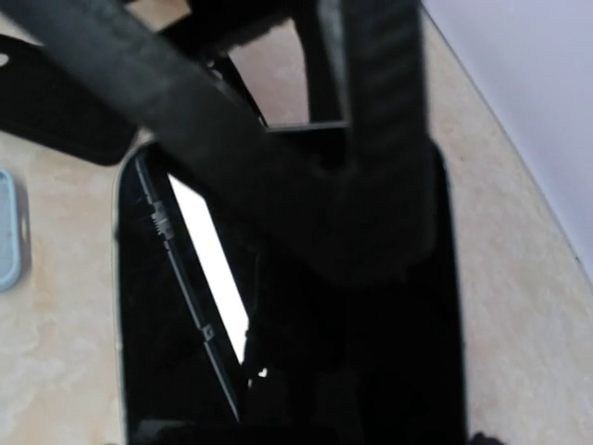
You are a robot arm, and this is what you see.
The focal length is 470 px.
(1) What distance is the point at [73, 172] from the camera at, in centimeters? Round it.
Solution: around 28 cm
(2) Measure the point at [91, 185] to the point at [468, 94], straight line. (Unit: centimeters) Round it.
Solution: around 42 cm
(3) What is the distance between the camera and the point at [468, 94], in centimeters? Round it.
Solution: around 52 cm
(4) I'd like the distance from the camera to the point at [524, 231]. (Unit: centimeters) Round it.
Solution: around 43 cm
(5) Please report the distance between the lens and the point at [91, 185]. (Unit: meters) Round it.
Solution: around 0.28 m
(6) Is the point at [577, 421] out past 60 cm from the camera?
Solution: no
